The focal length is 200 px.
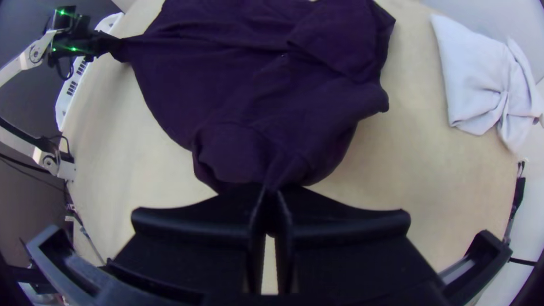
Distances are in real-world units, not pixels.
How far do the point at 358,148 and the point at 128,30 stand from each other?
0.71 m

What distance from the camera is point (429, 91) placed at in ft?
0.63

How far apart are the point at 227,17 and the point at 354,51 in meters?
0.22

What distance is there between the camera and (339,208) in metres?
0.06

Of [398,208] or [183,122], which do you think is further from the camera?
[183,122]

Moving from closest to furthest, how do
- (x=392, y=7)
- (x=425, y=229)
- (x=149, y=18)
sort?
(x=425, y=229)
(x=392, y=7)
(x=149, y=18)

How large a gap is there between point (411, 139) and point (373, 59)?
0.347 feet

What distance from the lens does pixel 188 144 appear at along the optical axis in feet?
0.82

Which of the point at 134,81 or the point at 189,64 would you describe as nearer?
the point at 189,64

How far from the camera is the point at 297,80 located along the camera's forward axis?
0.729ft

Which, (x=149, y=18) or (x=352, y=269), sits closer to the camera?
(x=352, y=269)

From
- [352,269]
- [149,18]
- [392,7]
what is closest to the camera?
[352,269]

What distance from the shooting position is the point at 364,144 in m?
0.20

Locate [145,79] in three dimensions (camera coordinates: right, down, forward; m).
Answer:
(-0.231, -0.126, 0.289)

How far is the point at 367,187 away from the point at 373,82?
121 millimetres

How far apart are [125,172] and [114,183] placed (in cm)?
4.8

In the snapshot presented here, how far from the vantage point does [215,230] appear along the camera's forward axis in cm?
4.0

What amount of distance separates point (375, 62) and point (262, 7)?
20.6 centimetres

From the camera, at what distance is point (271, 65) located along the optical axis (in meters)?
0.24

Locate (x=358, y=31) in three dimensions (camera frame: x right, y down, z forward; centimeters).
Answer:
(11.1, -15.1, 19.9)

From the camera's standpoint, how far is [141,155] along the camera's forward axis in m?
0.28

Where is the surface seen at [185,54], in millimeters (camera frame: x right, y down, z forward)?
(-146, -160, 276)

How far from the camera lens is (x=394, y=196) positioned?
0.609ft
